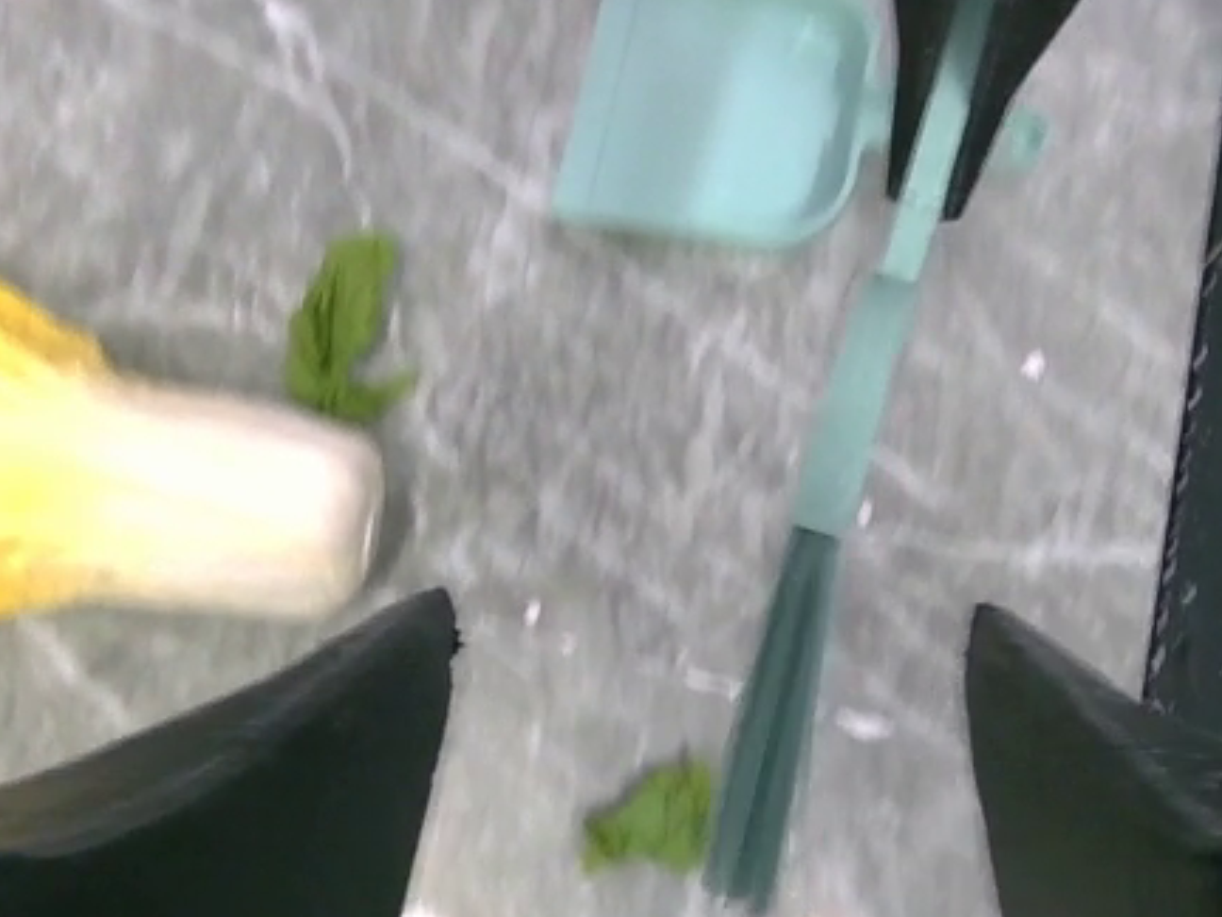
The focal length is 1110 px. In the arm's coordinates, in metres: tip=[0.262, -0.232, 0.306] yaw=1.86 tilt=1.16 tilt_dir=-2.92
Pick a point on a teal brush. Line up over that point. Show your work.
Teal brush: pixel (776, 703)
Spot straight below the gripper: (629, 743)
Offset right in the image ~ 0.017 m
Offset up in the image ~ -0.006 m (as if seen from straight overhead; perspective puts the point's pixel above the landing spot)
Image right, in the arm's axes = (cos(yaw), sin(yaw)) = (cos(1.86), sin(1.86)) = (-0.285, 0.958)
Image up, in the arm's axes = (-sin(yaw), cos(yaw)) = (-0.958, -0.285)
Move = offset right * image right + offset up * image up = 0.017 * (-0.285, 0.958) + (-0.006) * (-0.958, -0.285) = (0.001, 0.018) m
Target = tip + move = (0.262, -0.232) + (0.001, 0.018) = (0.263, -0.214) m
Distance to move = sqrt(0.001**2 + 0.018**2) = 0.018 m
Lined up before the move (within 0.02 m)? 0.018 < 0.02, so yes
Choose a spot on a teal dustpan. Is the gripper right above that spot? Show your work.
Teal dustpan: pixel (734, 100)
Spot straight below the gripper: (629, 743)
Offset right in the image ~ 0.035 m
Offset up in the image ~ 0.286 m
Image right, in the arm's axes = (cos(yaw), sin(yaw)) = (cos(1.86), sin(1.86)) = (-0.285, 0.958)
Image up, in the arm's axes = (-sin(yaw), cos(yaw)) = (-0.958, -0.285)
Move = offset right * image right + offset up * image up = 0.035 * (-0.285, 0.958) + 0.286 * (-0.958, -0.285) = (-0.284, -0.048) m
Target = tip + move = (0.262, -0.232) + (-0.284, -0.048) = (-0.022, -0.280) m
Distance to move = sqrt((-0.284)**2 + (-0.048)**2) = 0.288 m
Lined up (within 0.02 m)? 0.288 >= 0.02, so no
